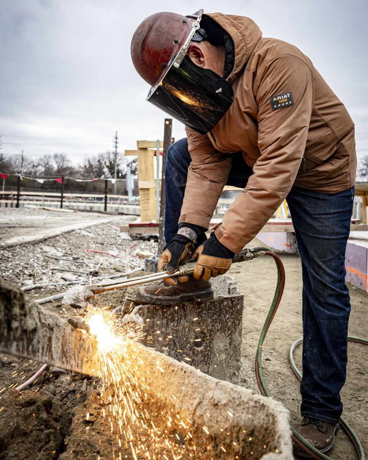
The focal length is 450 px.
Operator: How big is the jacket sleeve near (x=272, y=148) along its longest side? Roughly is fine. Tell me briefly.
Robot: Best guess, 0.5m.
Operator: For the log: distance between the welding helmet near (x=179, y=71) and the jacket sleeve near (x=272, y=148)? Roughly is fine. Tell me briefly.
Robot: About 0.3m, straight-line.
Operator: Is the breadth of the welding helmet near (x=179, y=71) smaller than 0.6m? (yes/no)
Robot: Yes.
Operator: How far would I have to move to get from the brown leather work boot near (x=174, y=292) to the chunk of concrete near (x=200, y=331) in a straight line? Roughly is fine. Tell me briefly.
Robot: roughly 0.2m
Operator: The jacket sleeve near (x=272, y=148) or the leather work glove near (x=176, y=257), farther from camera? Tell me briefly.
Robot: The leather work glove is the more distant one.
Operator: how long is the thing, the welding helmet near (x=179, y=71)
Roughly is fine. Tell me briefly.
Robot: About 0.4m.
